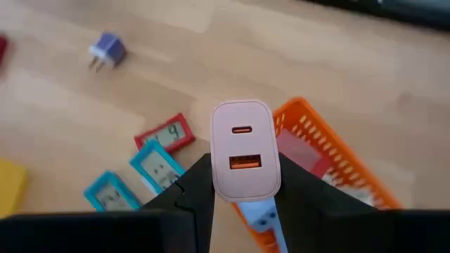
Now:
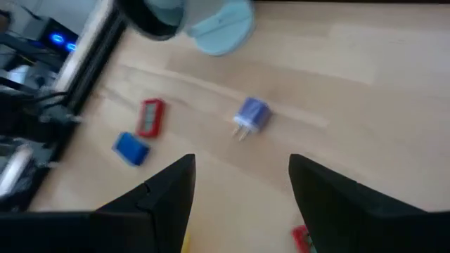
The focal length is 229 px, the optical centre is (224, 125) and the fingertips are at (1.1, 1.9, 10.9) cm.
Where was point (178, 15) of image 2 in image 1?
out of view
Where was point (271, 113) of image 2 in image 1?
[126, 51]
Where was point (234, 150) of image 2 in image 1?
[88, 82]
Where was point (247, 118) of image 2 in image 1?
[102, 49]
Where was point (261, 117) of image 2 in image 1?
[117, 52]
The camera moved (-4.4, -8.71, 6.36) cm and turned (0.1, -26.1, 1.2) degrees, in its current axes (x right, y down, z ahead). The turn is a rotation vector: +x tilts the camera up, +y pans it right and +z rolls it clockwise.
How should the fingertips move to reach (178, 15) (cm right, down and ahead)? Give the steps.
In image 1: out of view, so can't triangulate
Depth ≈ 26.6 cm
Right of the camera = (x - centre x) × depth / focal length = (178 - 224) × 26.6 / 229 = -5.3 cm
Down from the camera = (y - centre y) × depth / focal length = (15 - 125) × 26.6 / 229 = -12.8 cm
Offset = (right, down, depth) - fingertips = (-5.3, -12.8, 26.6) - (1.1, 1.9, 10.9) = (-6.4, -14.7, 15.7) cm
Would closing now pinch that exact spot? no
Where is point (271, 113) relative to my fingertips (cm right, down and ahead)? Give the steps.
In image 1: (126, 51)
Lens distortion: small
Without the rotation = (126, 51) rotated by (-0.1, 26.1, -1.2) degrees = (234, 58)
Disparity in y = 58 - 113 = -55 px
Pixels from centre = 58 - 125 = -67 px
Depth = (focal length × move down - pixels from centre × move ahead) / disparity = (229 × (-8.71) - (-67) × 6.36) / (-55) = (-1994.59 - (-426.12)) / (-55) = -1568.47 / (-55) = 28.5 cm
Right of the camera = (x - centre x) × depth / focal length = (271 - 224) × 28.5 / 229 = 5.8 cm
Down from the camera = (y - centre y) × depth / focal length = (113 - 125) × 28.5 / 229 = -1.5 cm
Offset = (right, down, depth) - fingertips = (5.8, -1.5, 28.5) - (1.1, 1.9, 10.9) = (4.7, -3.4, 17.6) cm
Would closing now pinch that exact spot? no
